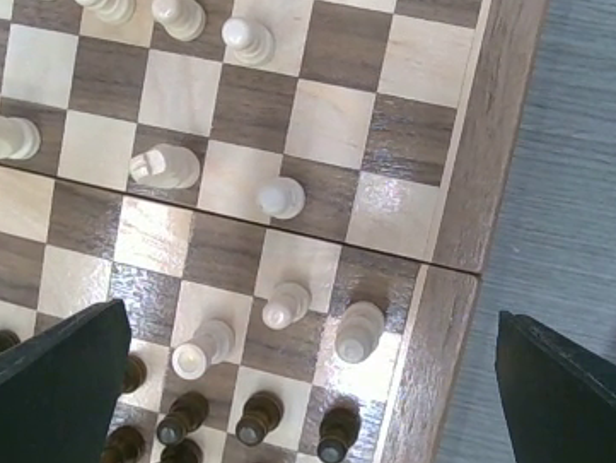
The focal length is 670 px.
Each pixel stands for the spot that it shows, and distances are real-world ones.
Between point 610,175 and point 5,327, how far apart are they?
260 millimetres

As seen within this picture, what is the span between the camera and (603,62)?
10.25 inches

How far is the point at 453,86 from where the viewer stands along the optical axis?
0.810ft

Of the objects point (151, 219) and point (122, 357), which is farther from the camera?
point (151, 219)

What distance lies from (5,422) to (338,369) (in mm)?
180

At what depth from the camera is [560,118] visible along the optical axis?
0.27 m

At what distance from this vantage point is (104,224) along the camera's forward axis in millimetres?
275

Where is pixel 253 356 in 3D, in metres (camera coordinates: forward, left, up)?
(0.270, 0.022, -0.050)

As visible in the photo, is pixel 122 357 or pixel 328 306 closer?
pixel 122 357

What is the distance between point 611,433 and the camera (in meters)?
0.09

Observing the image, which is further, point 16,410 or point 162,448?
point 162,448

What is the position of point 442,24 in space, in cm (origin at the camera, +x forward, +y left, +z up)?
(24.6, -4.9, 7.6)

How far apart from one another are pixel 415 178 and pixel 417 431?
0.10 metres

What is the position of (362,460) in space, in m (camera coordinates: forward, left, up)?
(0.266, -0.022, -0.092)

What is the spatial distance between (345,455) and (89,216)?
14.0 centimetres

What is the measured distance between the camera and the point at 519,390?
13.1 centimetres

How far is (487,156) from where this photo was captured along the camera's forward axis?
24.7cm

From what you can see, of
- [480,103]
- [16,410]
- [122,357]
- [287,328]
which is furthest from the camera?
[287,328]

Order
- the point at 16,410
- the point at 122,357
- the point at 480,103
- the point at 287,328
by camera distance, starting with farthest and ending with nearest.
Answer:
the point at 287,328
the point at 480,103
the point at 122,357
the point at 16,410

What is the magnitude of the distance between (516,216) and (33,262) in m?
0.20

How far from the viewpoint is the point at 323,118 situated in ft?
0.84

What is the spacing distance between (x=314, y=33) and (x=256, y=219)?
7.4 centimetres

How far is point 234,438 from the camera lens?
0.903 ft
